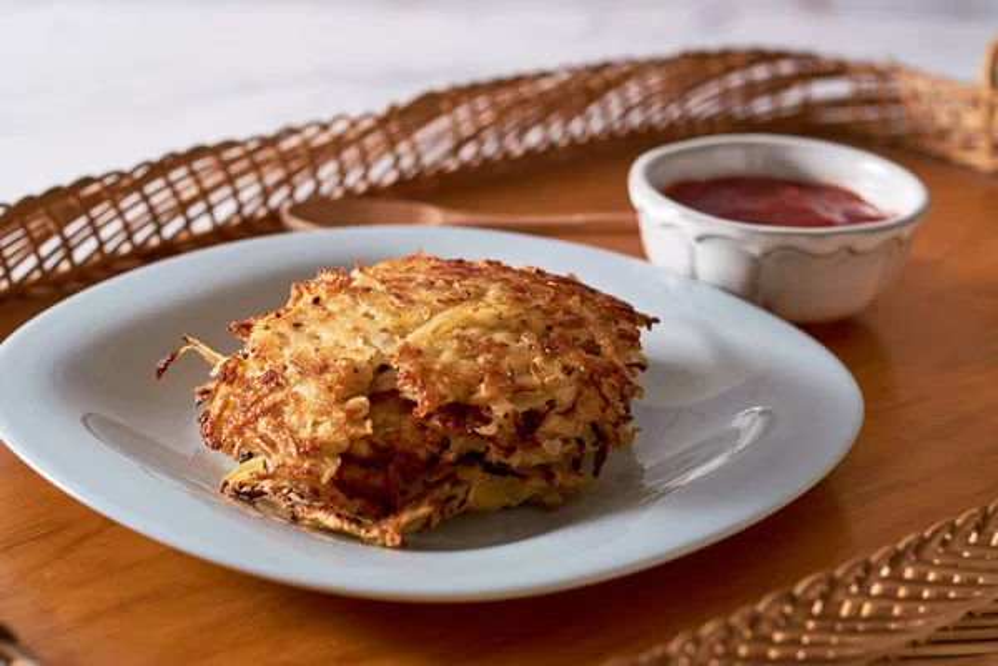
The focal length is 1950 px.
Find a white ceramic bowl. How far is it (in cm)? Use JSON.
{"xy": [779, 252], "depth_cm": 56.2}
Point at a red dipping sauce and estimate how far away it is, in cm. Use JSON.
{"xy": [774, 202], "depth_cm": 59.9}
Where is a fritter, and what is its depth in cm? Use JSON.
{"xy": [421, 393], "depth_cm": 45.8}
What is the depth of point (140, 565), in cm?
45.8
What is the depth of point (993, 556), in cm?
44.8
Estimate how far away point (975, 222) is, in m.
0.667
